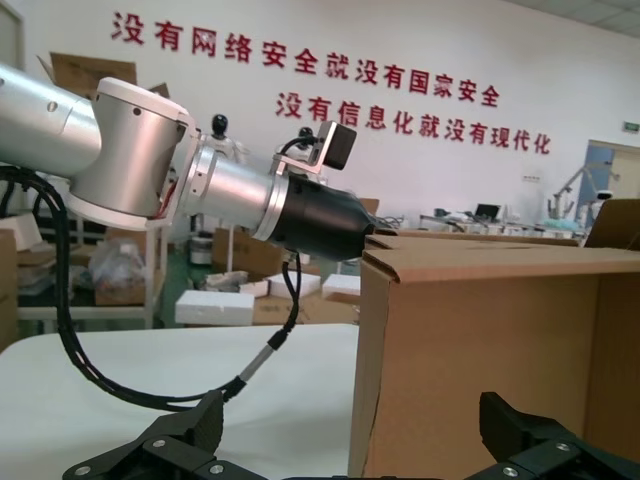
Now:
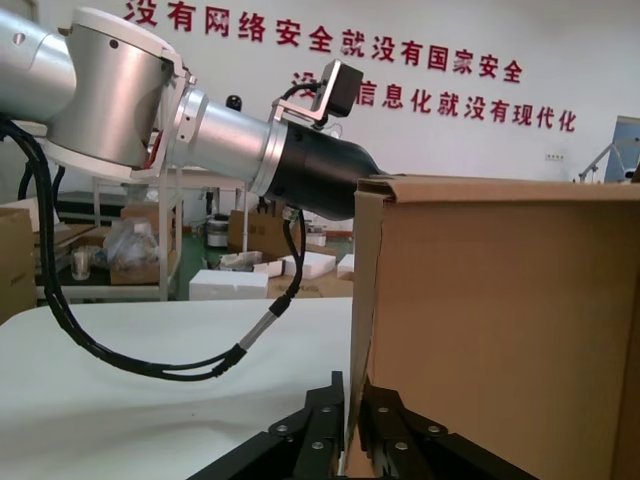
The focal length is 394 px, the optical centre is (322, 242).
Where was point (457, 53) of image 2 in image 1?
[437, 77]
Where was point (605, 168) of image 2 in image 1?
[578, 189]
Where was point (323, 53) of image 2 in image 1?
[308, 75]
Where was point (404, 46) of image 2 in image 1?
[387, 70]
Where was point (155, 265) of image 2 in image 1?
[141, 286]
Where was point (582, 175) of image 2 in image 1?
[557, 196]
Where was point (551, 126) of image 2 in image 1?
[527, 148]
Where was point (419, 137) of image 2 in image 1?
[401, 157]
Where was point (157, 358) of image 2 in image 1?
[157, 389]
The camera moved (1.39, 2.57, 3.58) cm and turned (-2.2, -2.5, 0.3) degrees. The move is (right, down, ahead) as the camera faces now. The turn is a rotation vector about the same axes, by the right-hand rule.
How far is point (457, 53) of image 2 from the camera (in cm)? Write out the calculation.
Same point in image 1: (437, 77)
Lens distortion: small
With the camera's turn undone = (437, 77) rotated by (2.2, 2.5, -0.3) degrees = (457, 56)
Shift in y = 56 - 53 = 3 px, too small to triangulate
Estimated depth ≈ 464.5 cm
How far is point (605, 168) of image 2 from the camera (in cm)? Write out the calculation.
Same point in image 1: (578, 189)
Lens distortion: small
With the camera's turn undone = (578, 189) rotated by (2.2, 2.5, -0.3) degrees = (605, 170)
Shift in y = 170 - 168 = 2 px, too small to triangulate
Estimated depth ≈ 550.4 cm
